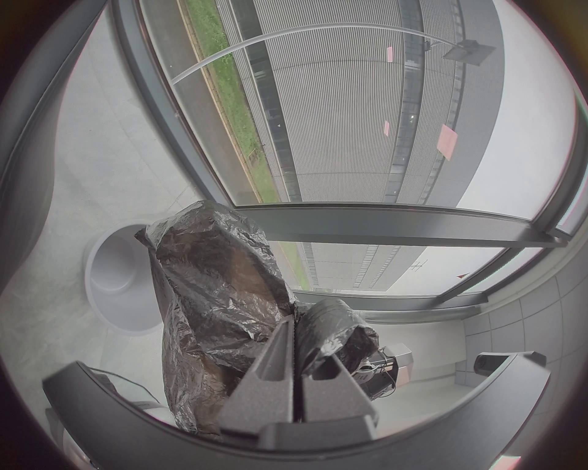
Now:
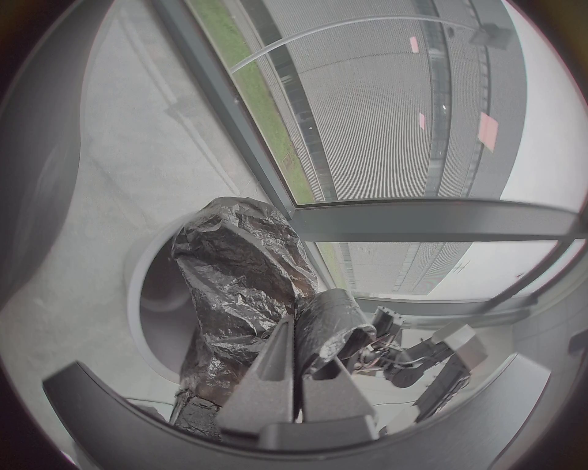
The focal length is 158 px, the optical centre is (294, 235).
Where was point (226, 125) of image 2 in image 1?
[167, 137]
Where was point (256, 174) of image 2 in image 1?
[194, 179]
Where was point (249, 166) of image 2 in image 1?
[187, 172]
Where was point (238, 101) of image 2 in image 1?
[179, 114]
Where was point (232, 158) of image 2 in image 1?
[172, 166]
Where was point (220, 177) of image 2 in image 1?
[159, 184]
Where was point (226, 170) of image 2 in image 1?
[165, 177]
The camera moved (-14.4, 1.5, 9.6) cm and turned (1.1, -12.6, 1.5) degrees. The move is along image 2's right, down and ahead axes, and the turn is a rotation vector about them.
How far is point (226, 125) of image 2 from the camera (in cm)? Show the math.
In image 1: (167, 137)
Lens distortion: too large to triangulate
Depth by eye ~ 40.8 cm
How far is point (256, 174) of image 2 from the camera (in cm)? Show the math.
In image 1: (194, 179)
Lens distortion: too large to triangulate
Depth by eye ~ 55.6 cm
